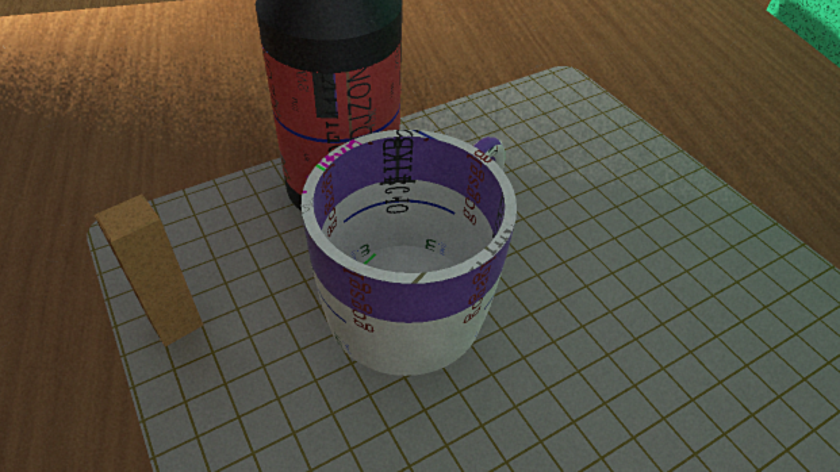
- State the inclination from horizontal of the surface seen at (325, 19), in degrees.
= 57
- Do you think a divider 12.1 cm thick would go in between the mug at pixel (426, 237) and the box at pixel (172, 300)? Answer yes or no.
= no
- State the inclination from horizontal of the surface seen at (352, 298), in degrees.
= 89
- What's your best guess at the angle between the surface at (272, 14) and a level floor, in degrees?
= 57
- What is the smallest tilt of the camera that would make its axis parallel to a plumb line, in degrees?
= 41
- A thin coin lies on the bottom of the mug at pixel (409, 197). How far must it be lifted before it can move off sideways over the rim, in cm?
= 7.4
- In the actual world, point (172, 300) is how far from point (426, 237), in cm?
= 13.2
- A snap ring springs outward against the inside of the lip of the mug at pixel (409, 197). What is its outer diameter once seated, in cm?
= 8.1
